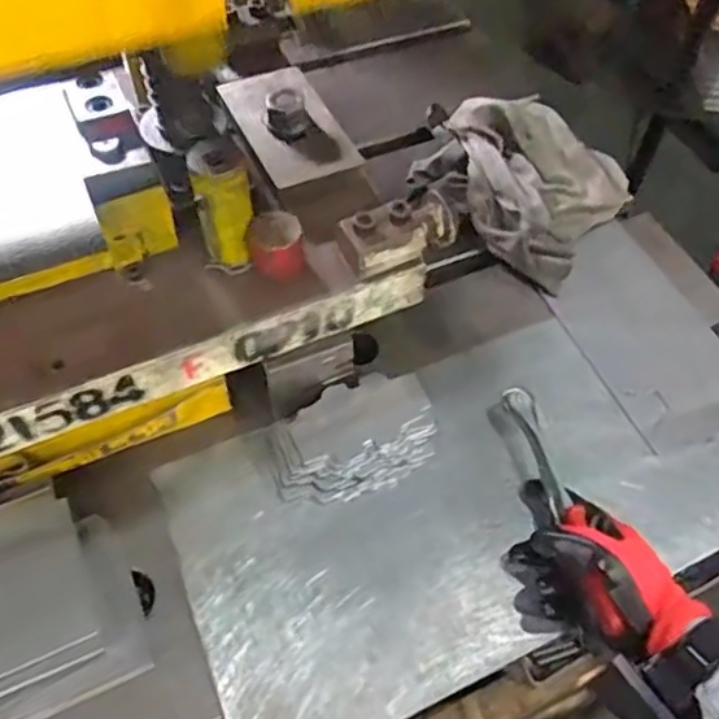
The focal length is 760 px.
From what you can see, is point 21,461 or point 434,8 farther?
point 434,8

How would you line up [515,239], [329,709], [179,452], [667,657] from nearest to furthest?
[667,657], [329,709], [179,452], [515,239]

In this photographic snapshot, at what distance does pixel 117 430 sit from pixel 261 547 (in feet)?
0.492

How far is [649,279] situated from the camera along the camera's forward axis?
777 mm

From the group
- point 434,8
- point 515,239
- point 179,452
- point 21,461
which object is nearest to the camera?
point 21,461

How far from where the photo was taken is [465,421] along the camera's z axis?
2.236ft

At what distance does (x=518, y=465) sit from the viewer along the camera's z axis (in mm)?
661

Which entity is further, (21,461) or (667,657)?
(21,461)

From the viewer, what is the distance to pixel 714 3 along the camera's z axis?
4.583ft

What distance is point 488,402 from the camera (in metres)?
0.686

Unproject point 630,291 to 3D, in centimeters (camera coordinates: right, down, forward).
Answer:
(27.9, -7.0, 76.7)

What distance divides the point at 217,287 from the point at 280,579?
0.233m

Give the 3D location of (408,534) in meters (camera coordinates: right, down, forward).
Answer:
(0.040, 0.143, 0.630)

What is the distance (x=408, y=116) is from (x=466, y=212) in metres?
0.301

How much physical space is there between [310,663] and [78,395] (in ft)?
0.845

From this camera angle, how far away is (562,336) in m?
0.739

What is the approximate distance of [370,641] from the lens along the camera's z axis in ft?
1.900

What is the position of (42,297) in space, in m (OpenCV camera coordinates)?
(-0.241, -0.047, 0.596)

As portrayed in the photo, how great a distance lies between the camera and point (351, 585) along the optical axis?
1.986 ft

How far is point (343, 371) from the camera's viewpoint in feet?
2.200

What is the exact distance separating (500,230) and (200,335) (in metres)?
0.353

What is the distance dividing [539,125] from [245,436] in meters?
0.479
